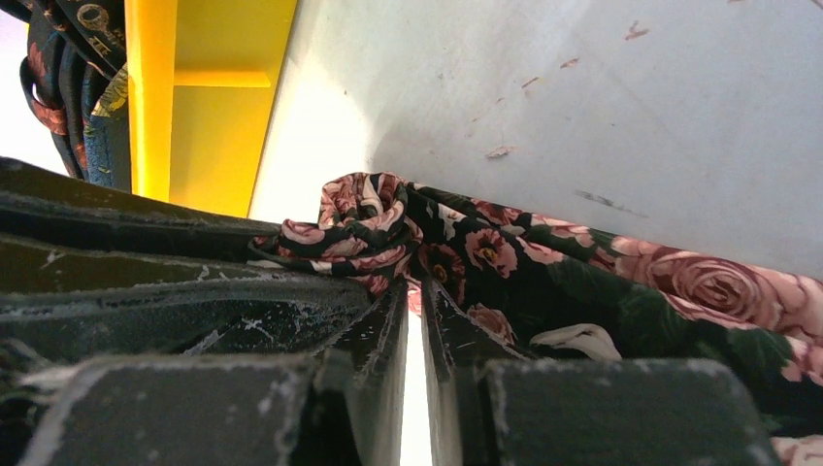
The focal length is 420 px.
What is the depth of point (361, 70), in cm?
15.3
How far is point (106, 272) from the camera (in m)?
0.072
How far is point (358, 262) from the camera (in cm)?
11.3
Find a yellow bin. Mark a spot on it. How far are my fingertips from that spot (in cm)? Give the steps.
Where the fingertips would meet: at (413, 283), depth ≈ 14.9 cm
Yellow bin: at (204, 44), depth ≈ 15.0 cm
Forward = object depth - fingertip depth = 15.0 - 14.9 = 0.1 cm
Right of the fingertips ≈ -7.6 cm
Down from the fingertips ≈ -8.7 cm
Straight-line distance = sqrt(forward^2 + right^2 + down^2) = sqrt(0.1^2 + (-7.6)^2 + (-8.7)^2) = 11.6 cm
